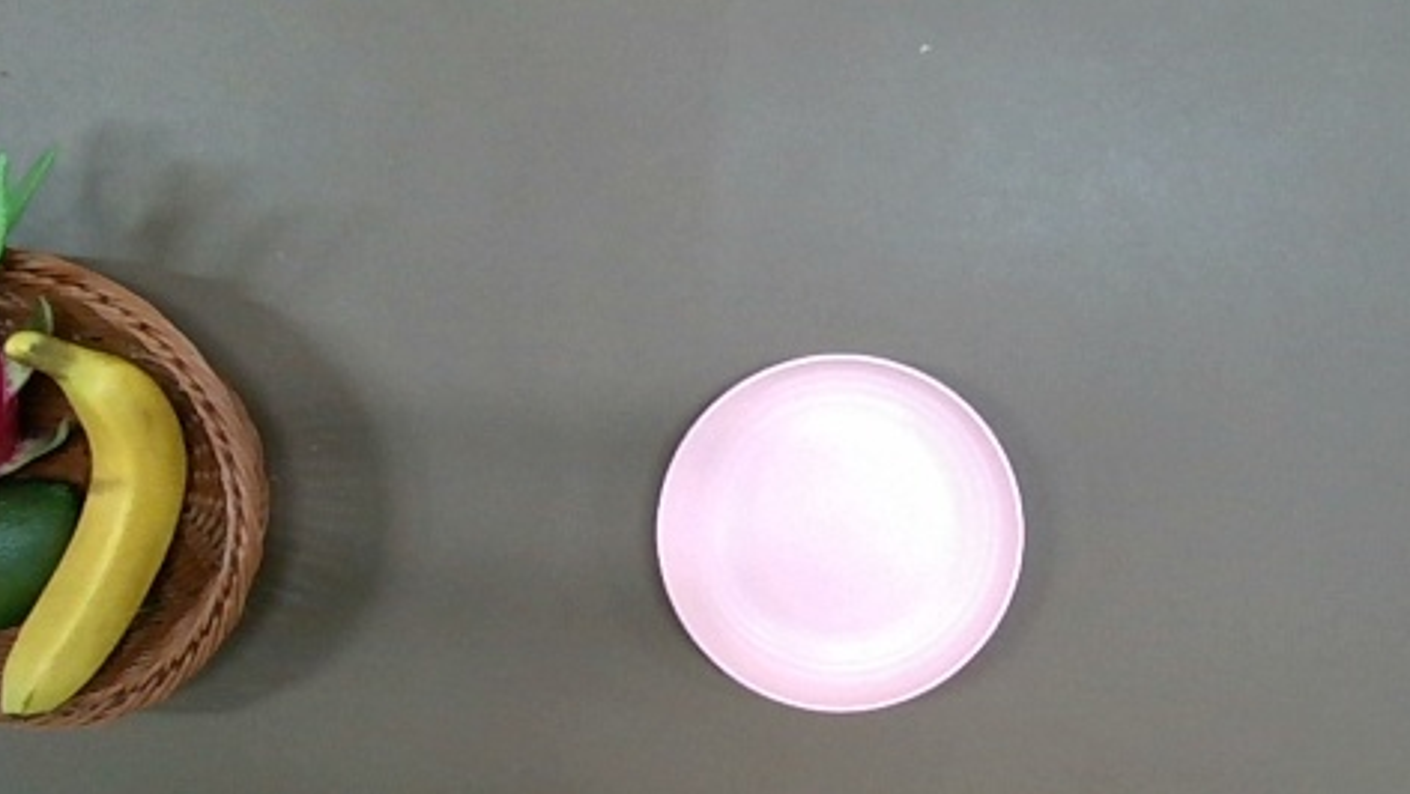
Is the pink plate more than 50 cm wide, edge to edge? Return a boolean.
False

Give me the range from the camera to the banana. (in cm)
57.5 cm

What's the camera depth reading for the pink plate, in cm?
63.8 cm

